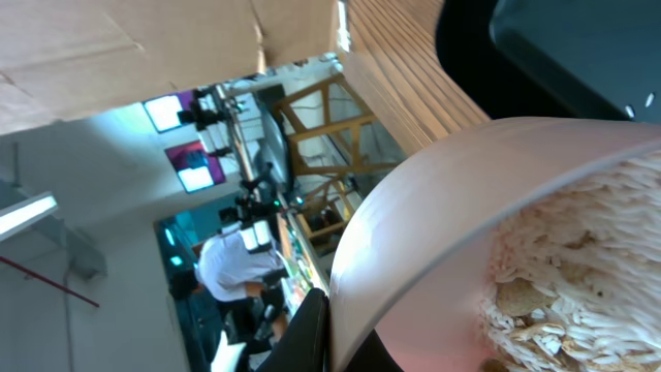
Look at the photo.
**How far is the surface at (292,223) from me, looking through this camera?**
54.5 in

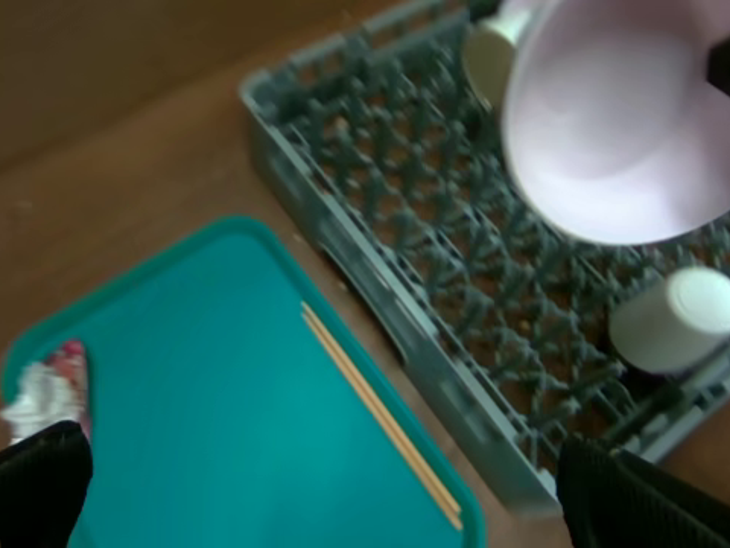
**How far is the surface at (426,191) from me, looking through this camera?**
22.7 in

